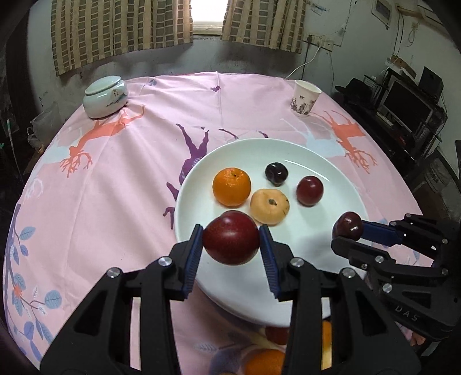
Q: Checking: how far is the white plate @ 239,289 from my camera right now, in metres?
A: Estimated at 0.155 m.
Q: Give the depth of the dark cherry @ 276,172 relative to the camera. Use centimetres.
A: The camera is 23.7 cm from the dark cherry @ 276,172.
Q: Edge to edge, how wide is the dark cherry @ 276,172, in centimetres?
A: My estimate is 3.2 cm.
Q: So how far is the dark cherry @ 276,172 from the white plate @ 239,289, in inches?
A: Roughly 6.1 in.
